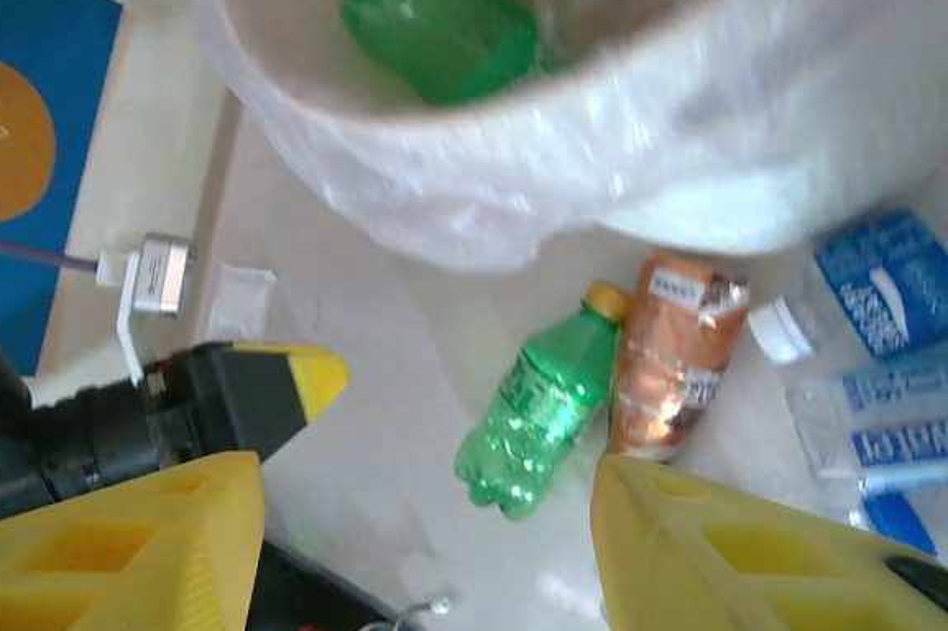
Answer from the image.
The small bottle at [869, 299] lies roughly 28.2 centimetres from the fingertips.
The green bottle at [547, 398] sits 30.3 centimetres from the gripper's fingertips.
